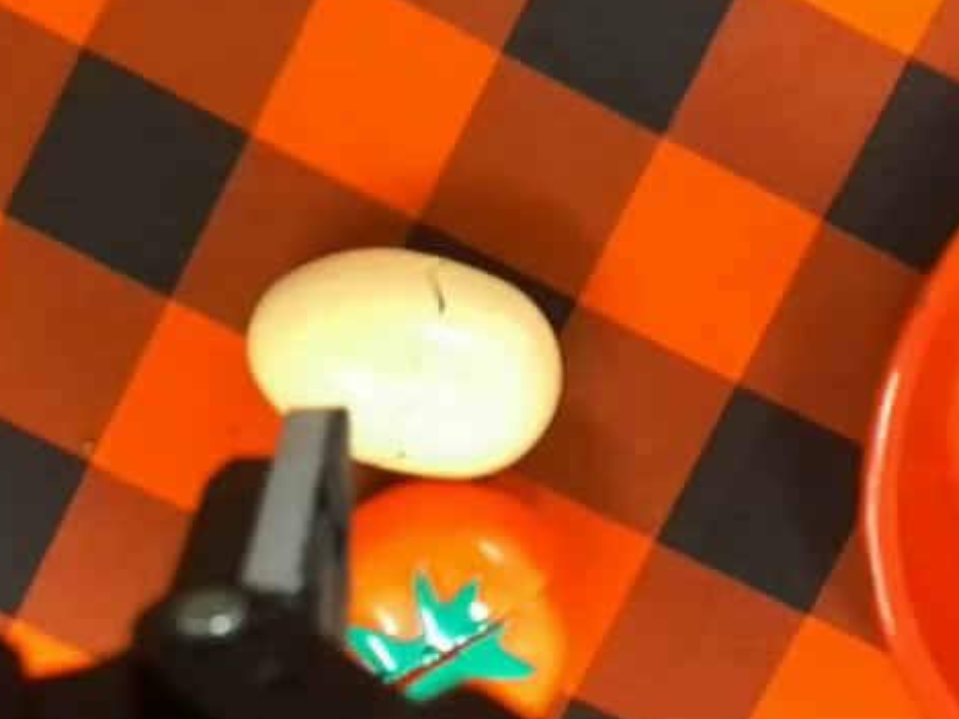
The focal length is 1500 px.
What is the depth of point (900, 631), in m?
0.284
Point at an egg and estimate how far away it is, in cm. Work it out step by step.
Pixel: (394, 334)
Edges: (250, 319), (557, 401)
Span in pixels = √((557 − 250)² + (401 − 319)²) = 318 px
True span ≈ 6.4 cm
Distance from the camera = focal length × true span ÷ span in pixels = 1500 × 6.4 ÷ 318 = 30.2 cm
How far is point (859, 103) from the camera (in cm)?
32.6
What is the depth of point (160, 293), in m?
0.327
